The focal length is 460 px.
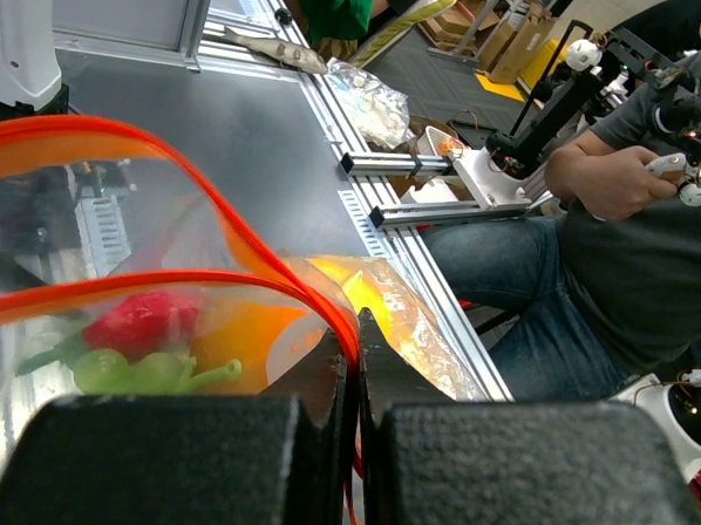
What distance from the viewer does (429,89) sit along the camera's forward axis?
3.297 meters

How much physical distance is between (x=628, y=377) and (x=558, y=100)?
1.863ft

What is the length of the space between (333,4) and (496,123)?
8.361ft

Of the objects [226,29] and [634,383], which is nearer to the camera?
[634,383]

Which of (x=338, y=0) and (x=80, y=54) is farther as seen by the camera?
(x=338, y=0)

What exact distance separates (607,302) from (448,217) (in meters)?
0.344

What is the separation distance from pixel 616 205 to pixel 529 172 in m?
0.213

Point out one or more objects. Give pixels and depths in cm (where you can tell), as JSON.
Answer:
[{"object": "seated person", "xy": [611, 246], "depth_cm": 82.4}, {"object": "zipper", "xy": [155, 279]}]

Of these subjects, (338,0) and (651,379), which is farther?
(338,0)

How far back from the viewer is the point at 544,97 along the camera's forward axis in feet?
9.076

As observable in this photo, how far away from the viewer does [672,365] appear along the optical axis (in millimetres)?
943

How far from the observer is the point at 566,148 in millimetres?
812

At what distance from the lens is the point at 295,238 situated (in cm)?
66.3

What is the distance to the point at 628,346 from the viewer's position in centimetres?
86.9

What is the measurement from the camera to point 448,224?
2.840 feet

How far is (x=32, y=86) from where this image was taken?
39.2 cm

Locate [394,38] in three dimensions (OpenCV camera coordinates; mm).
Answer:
(163, -831, 1684)

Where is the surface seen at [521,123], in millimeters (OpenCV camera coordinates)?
(1103, -898, 2929)
